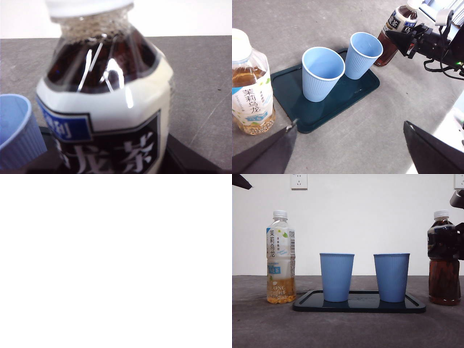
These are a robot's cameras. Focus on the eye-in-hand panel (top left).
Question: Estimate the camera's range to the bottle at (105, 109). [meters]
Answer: 0.048 m

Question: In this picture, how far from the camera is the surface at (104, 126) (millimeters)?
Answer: 49 mm

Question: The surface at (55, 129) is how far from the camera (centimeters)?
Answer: 5.4 cm

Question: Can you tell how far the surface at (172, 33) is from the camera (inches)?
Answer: 21.0 in

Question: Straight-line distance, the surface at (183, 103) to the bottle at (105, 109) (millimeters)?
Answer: 270 mm

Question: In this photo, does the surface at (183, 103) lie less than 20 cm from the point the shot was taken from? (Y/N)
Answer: N

